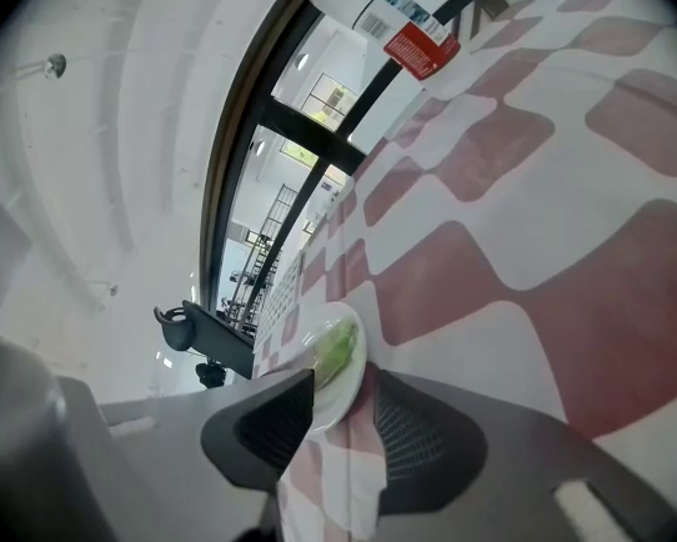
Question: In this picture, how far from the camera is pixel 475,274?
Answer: The camera is 3.6 inches from pixel 475,274.

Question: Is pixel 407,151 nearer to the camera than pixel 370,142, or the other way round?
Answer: The nearer one is pixel 407,151.

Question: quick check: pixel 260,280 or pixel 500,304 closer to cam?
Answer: Pixel 500,304 is the nearer one.

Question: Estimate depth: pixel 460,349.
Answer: I'd say 3.2 inches.

